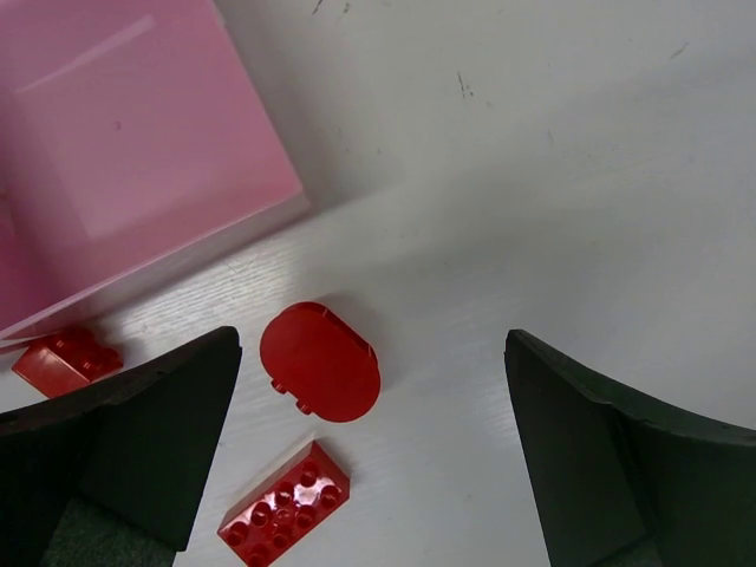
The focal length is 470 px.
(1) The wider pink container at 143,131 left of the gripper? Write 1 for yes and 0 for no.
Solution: 1
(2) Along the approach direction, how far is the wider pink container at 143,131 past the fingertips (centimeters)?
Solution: The remaining forward travel before the fingers are even with the wider pink container at 143,131 is 13 cm.
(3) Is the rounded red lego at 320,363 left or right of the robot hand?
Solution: The lateral correction needed for the rounded red lego at 320,363 is to the left.
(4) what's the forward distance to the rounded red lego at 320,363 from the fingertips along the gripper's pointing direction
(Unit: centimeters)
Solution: Measured along the approach axis, the fingertips are short of the rounded red lego at 320,363 by 3 cm.
